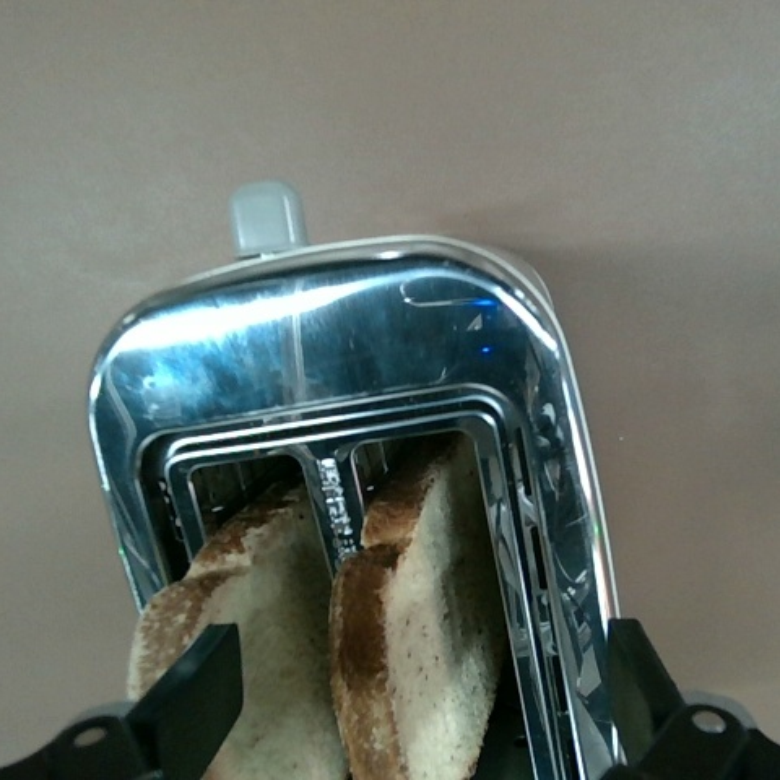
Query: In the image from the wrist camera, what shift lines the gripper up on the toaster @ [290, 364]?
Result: Left by 4.0 centimetres and up by 7.0 centimetres
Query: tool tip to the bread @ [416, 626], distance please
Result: Approximately 0.9 centimetres
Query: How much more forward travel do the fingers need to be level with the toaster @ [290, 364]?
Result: Approximately 2.0 centimetres
